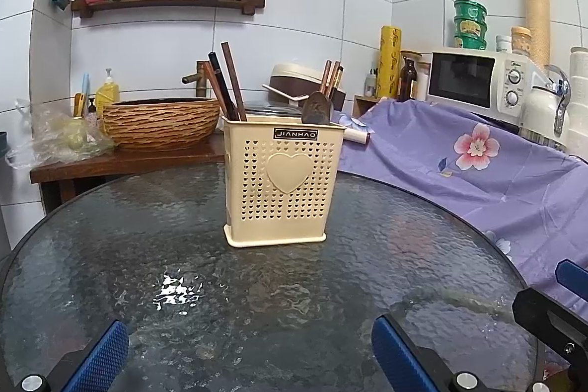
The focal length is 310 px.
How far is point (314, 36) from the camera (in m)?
1.142
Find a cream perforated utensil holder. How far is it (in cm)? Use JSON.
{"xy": [280, 162], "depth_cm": 33.9}
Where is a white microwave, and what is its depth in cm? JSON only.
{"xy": [487, 83], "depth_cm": 69.8}
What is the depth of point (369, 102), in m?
1.256
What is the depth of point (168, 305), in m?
0.278
